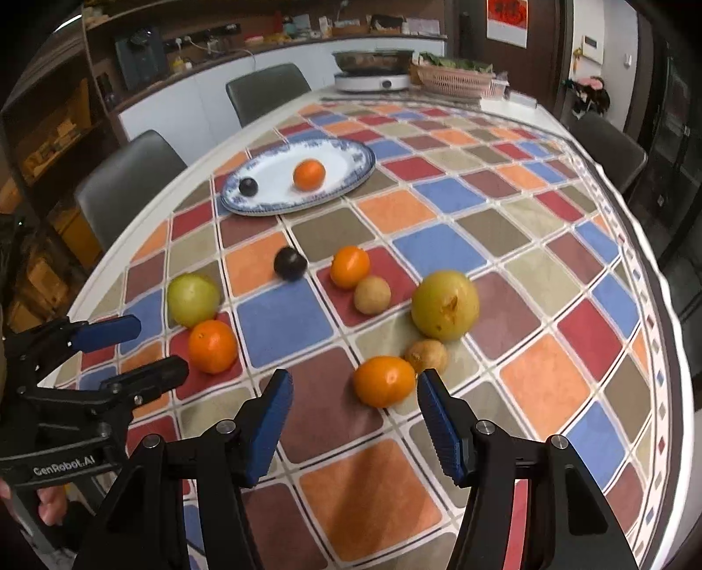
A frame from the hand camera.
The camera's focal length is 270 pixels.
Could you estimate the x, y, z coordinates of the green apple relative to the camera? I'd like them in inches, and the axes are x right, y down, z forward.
(-4.9, -0.1, 7.1)

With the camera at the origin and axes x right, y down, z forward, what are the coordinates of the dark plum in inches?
(-2.1, -1.2, 8.4)

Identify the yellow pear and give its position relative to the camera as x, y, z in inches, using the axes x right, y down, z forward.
(2.1, 0.1, 6.1)

